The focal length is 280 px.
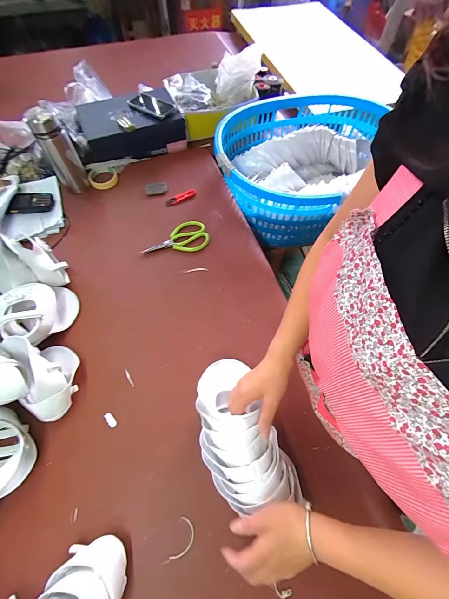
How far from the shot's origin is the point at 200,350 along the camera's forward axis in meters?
0.653

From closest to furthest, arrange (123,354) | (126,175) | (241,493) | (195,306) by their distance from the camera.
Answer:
(241,493), (123,354), (195,306), (126,175)

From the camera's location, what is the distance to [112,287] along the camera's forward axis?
73.0 cm

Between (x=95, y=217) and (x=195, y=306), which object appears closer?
(x=195, y=306)

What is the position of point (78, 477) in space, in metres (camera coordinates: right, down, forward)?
(-0.276, 0.338, 0.525)

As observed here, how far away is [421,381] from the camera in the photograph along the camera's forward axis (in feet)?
0.639

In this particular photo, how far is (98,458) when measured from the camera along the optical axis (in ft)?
1.778

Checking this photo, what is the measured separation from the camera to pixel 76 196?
0.879 m

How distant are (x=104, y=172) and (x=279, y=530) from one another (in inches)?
40.27

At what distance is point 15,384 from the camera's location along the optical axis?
20.21 inches

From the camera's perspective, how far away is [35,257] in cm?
66.2

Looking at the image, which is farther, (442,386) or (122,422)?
(122,422)

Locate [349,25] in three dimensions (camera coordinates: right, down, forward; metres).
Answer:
(0.818, -1.789, 1.807)

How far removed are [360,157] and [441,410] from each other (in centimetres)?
106.2

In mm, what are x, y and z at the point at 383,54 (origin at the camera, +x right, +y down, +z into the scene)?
(1139, -1755, 1985)

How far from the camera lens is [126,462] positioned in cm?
53.8

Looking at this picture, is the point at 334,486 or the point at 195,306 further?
the point at 195,306

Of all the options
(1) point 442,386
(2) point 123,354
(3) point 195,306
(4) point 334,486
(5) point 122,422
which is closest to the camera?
(1) point 442,386

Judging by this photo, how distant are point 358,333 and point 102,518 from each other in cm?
54.9

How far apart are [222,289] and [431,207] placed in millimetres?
551

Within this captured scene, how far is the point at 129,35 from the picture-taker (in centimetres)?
190.8

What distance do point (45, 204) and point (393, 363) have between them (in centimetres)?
94.6

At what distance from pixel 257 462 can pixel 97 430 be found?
335 mm
